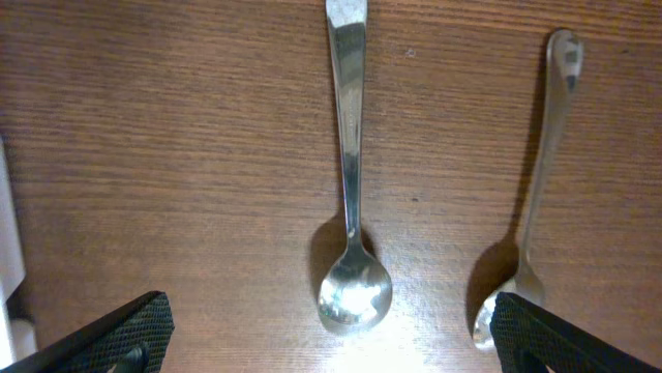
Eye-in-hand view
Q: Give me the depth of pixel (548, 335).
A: 7.1 cm
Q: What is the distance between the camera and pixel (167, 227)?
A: 17.6 cm
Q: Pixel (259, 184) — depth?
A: 17.5 cm
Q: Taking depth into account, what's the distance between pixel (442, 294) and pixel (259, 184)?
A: 12.8 cm
